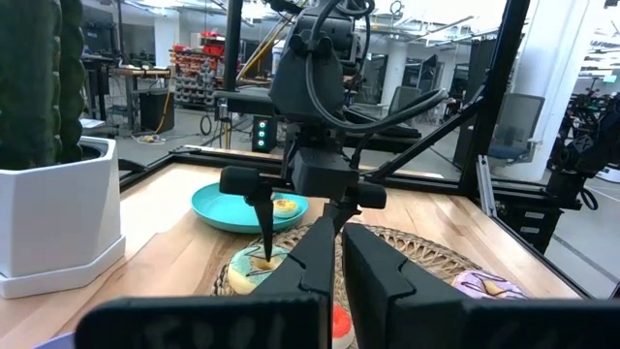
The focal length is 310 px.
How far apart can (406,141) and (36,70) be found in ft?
2.136

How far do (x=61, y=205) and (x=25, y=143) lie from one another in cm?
5.4

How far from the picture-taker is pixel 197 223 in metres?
0.394

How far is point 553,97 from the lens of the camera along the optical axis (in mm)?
2563

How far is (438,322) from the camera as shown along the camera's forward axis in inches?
1.67

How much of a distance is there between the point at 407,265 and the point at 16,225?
1.007ft

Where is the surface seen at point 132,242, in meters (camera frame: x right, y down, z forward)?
(-0.201, 0.073, 0.347)

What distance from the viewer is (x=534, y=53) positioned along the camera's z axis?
255.8cm

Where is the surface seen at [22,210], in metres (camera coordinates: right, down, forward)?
(-0.226, 0.026, 0.242)

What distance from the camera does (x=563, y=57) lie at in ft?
8.084

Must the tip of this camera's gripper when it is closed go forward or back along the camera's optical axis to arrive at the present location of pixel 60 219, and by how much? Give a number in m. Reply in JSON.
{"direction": "forward", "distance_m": 0.154}

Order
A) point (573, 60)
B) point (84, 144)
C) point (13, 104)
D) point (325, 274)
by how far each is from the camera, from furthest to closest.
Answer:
point (573, 60), point (84, 144), point (13, 104), point (325, 274)

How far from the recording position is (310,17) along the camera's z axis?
0.251 m

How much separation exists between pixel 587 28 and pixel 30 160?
3.323m

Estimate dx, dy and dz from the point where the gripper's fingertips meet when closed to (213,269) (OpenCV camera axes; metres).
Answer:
(-0.111, 0.076, 0.209)

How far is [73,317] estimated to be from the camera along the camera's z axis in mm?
253

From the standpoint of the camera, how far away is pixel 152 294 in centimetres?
28.1

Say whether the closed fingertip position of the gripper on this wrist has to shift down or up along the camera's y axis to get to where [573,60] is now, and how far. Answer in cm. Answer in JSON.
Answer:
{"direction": "up", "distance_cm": 93.4}

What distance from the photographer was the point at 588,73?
2622 mm

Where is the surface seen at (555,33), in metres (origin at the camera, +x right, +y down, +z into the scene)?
(1.923, -1.137, 2.457)

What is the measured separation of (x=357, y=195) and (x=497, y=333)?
0.931 ft

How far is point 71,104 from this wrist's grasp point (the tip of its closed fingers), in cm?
28.0

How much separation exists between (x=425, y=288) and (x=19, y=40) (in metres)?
0.306

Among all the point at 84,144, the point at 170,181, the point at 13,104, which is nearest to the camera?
the point at 13,104

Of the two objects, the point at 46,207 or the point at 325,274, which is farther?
the point at 46,207

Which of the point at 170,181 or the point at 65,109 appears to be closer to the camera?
the point at 65,109
